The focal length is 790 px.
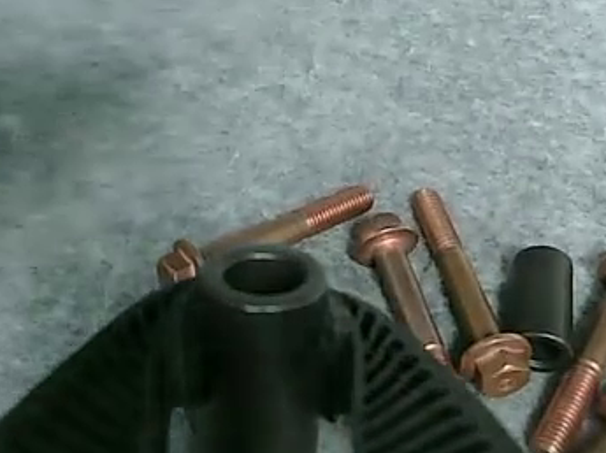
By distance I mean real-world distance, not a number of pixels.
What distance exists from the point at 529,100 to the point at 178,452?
0.614 feet

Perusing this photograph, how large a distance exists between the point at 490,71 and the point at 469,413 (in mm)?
236

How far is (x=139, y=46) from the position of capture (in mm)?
303

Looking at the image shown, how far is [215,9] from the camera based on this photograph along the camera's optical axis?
32.2cm

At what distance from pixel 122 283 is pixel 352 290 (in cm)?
6.8

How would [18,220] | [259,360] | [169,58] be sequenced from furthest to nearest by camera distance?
1. [169,58]
2. [18,220]
3. [259,360]

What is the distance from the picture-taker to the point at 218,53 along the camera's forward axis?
0.997 ft

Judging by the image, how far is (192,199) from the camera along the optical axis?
0.26m

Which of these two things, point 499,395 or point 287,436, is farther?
point 499,395

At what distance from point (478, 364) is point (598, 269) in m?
0.06

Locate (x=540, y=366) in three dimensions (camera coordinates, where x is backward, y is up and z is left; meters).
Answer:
(-0.224, -0.038, -0.065)

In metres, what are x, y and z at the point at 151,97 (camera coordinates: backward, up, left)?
(-0.286, 0.047, 0.055)

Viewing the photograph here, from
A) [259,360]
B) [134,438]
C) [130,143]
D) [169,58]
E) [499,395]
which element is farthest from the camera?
[169,58]

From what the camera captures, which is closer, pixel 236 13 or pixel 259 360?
pixel 259 360

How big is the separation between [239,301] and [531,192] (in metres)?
0.18

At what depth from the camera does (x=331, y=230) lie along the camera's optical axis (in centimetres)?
25.2

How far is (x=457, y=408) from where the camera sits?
0.10 m

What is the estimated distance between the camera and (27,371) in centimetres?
21.5

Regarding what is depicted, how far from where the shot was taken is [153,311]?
117 mm

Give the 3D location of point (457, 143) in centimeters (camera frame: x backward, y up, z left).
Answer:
(-28.4, 3.0, -5.6)

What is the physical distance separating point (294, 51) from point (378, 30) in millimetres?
39

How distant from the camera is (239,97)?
289 millimetres

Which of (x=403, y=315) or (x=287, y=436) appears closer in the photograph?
(x=287, y=436)
